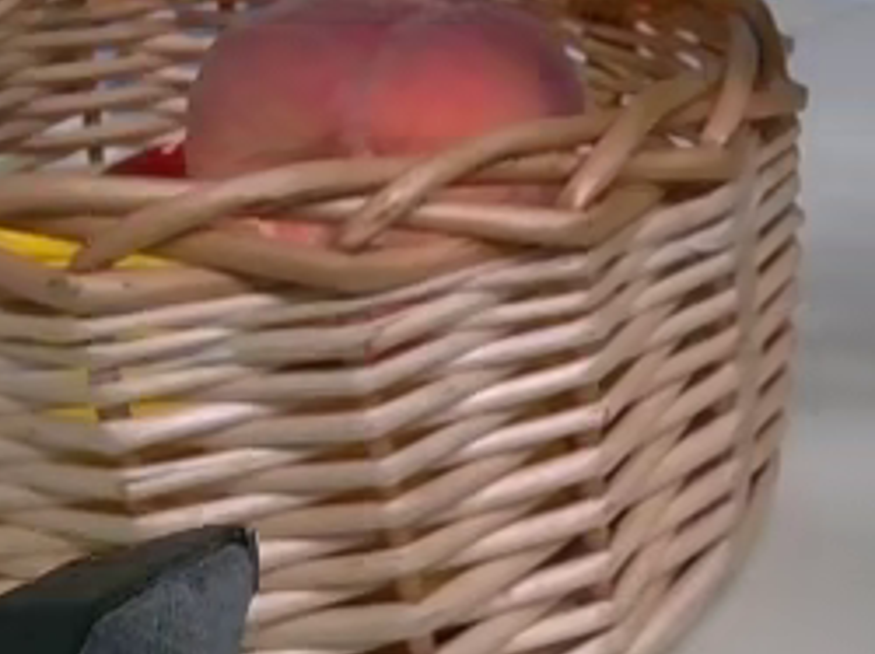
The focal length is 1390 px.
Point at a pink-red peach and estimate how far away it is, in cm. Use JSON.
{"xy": [383, 85], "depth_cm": 21.1}
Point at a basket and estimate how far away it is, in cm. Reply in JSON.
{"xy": [397, 445], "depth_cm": 18.7}
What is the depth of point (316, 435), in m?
0.180
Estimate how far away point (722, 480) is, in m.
0.237
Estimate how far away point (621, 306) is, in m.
0.197
